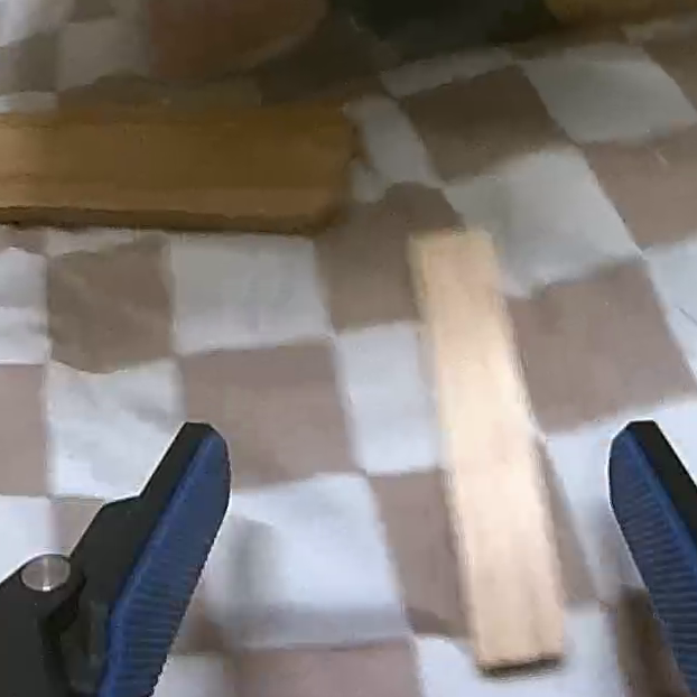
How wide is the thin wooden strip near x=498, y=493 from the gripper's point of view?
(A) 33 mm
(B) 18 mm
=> B
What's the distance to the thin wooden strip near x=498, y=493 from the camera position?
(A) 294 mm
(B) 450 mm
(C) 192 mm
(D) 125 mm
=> D
